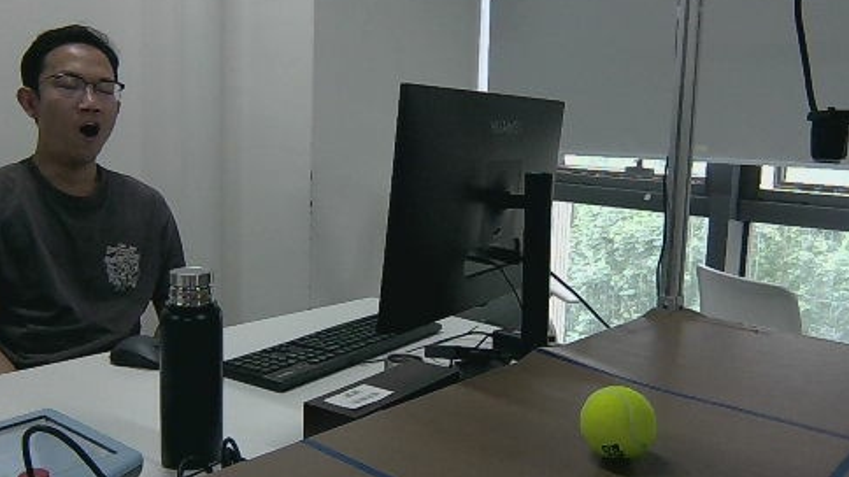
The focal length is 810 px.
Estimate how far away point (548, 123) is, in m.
1.344
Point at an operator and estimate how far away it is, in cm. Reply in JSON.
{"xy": [48, 246], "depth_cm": 156.8}
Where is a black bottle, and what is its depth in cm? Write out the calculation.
Location: (188, 365)
Opposite edges: (161, 373), (222, 371)
Apparent size = √((222 − 161)² + (373 − 371)²) = 61 px
Physical size ≈ 6.7 cm
Distance = focal length × physical size ÷ apparent size = 810 × 6.7 ÷ 61 = 89.0 cm
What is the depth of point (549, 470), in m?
0.725
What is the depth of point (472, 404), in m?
0.886
